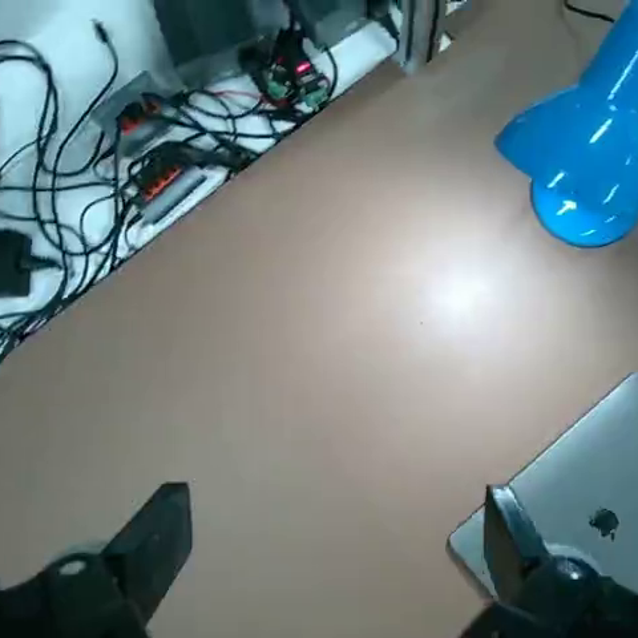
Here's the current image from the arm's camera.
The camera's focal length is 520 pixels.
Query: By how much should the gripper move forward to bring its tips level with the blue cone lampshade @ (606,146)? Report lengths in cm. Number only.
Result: 19.4
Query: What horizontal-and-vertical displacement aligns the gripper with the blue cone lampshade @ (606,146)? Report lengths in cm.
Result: right: 15.8; up: 14.2
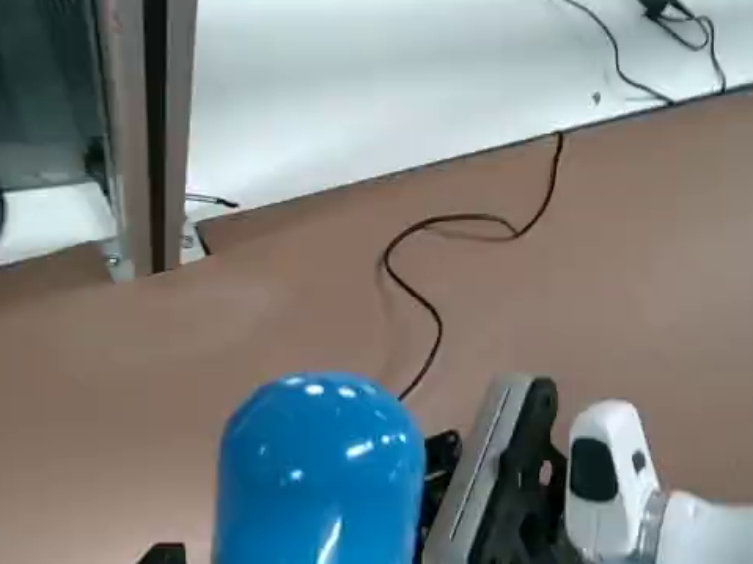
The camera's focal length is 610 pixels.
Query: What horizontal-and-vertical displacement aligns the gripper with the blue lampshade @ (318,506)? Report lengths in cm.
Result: left: 0.9; up: 2.1
